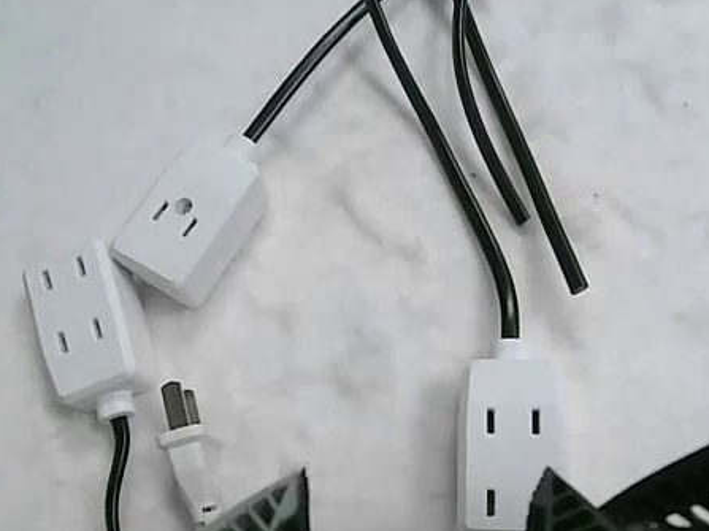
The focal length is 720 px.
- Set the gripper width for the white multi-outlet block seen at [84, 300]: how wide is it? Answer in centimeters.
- 2.8 cm
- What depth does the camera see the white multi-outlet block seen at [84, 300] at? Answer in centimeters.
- 20.1 cm
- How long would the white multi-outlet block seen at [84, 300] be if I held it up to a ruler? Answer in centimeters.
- 4.8 cm
